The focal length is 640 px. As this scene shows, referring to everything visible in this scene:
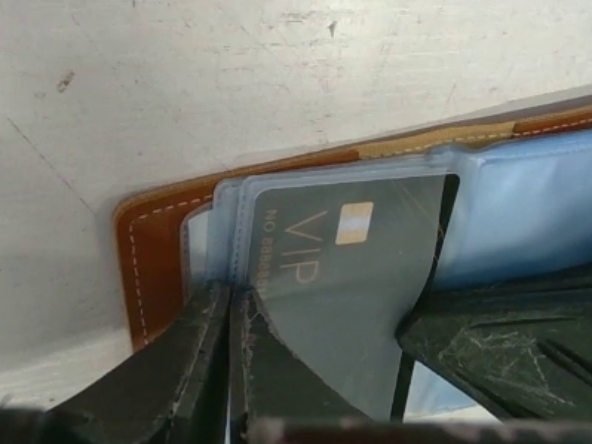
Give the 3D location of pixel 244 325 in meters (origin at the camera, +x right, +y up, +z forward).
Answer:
(-0.009, -0.018, 0.111)

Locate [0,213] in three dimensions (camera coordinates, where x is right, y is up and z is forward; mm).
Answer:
(-57, 2, 119)

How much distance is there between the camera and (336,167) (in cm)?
14.8

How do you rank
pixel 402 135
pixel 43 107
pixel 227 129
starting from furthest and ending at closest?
pixel 402 135, pixel 227 129, pixel 43 107

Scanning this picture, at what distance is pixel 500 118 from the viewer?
16.9 cm

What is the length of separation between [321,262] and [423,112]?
4.3cm

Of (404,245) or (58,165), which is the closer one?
(58,165)

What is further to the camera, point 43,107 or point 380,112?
point 380,112

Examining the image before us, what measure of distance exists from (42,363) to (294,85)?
0.084 meters

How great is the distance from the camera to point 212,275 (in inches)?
5.74

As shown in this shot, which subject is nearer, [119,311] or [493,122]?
[119,311]

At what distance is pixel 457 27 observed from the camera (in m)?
0.147

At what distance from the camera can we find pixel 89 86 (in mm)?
115

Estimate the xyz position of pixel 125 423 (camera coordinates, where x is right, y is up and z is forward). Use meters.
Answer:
(-0.019, -0.023, 0.071)

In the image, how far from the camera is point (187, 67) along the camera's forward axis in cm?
12.2

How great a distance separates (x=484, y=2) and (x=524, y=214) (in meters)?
0.059

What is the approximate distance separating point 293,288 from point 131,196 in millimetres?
47

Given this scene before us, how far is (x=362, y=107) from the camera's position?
0.481 feet

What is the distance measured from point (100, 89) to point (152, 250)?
0.037m

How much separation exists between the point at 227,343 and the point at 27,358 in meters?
0.057

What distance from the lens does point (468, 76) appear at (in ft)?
0.514

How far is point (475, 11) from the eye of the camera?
0.484 feet

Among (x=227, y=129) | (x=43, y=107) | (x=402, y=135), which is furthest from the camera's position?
(x=402, y=135)
